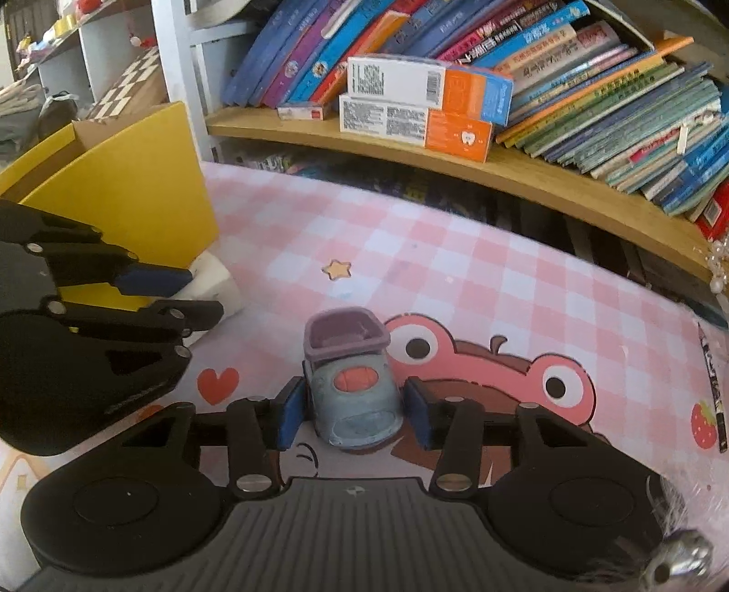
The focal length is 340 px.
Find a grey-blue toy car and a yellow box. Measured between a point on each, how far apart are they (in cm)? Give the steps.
Grey-blue toy car: pixel (351, 387), depth ≈ 12.2 cm
Yellow box: pixel (137, 191), depth ≈ 17.8 cm
Offset across the image ≈ 17.1 cm
Depth offset = 17.8 - 12.2 = 5.6 cm
Distance = √(offset across the image² + depth offset²) = √(17.1² + 5.6²) = 18.0 cm
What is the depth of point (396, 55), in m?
0.264
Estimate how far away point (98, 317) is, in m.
0.099
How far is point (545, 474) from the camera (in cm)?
5.3
